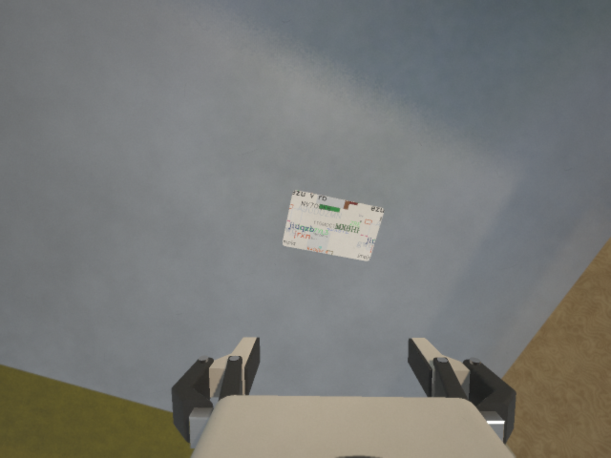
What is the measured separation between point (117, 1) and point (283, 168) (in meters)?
0.17

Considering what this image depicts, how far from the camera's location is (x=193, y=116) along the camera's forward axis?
0.798 ft

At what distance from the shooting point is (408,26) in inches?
9.08

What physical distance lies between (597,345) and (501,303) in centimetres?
33.3

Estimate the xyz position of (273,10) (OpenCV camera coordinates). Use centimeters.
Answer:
(-2.4, -16.4, 22.4)

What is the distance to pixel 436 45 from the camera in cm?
23.6

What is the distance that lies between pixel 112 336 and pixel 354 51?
1.144 feet

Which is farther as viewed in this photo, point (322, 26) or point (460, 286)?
point (460, 286)

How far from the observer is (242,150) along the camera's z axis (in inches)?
9.95

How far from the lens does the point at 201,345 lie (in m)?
0.31

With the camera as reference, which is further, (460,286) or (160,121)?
(460,286)

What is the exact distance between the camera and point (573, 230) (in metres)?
0.29

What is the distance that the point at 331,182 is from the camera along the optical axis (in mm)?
265

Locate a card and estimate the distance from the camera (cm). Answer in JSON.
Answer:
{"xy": [331, 225], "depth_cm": 27.6}

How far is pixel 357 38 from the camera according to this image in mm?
232

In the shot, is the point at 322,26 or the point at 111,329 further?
the point at 111,329

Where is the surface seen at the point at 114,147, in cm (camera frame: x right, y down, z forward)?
(-15.9, -6.8, 24.7)

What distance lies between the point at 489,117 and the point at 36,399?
192.4 centimetres
